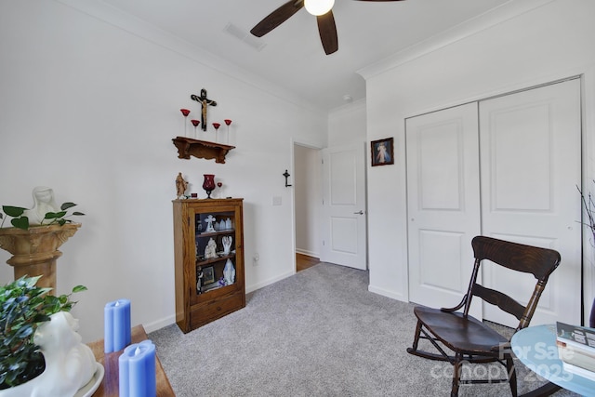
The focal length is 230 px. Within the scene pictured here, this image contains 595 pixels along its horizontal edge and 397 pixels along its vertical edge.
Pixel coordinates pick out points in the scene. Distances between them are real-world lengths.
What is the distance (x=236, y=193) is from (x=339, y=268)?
6.88 ft

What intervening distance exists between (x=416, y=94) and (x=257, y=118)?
6.13 feet

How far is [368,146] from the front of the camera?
2.83 m

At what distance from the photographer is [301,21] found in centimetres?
202

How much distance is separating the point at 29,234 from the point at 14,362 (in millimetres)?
1067

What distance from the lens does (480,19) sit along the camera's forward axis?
201 cm

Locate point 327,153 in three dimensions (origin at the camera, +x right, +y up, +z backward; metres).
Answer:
(0.52, 0.77, -3.96)

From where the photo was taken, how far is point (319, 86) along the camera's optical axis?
126 inches

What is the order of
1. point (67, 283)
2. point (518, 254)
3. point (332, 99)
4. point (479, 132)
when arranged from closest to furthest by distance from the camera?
point (518, 254) < point (67, 283) < point (479, 132) < point (332, 99)

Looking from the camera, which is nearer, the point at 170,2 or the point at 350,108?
the point at 170,2

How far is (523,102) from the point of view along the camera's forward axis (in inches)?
75.0

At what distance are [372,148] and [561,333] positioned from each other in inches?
84.5

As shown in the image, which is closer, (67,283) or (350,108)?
(67,283)

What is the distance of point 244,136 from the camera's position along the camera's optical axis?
112 inches

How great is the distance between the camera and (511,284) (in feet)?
6.51

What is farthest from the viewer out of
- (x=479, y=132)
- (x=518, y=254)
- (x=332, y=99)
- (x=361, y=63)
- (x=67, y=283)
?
(x=332, y=99)

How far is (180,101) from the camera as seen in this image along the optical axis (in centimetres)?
229

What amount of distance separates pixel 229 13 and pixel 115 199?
183cm

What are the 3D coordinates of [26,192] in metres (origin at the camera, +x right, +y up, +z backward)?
(-1.84, 0.04, -1.55)

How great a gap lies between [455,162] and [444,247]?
2.80ft

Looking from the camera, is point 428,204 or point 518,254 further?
point 428,204

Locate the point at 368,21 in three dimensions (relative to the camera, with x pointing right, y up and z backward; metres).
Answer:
(0.63, 1.57, -2.04)

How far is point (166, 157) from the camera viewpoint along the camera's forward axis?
86.4 inches
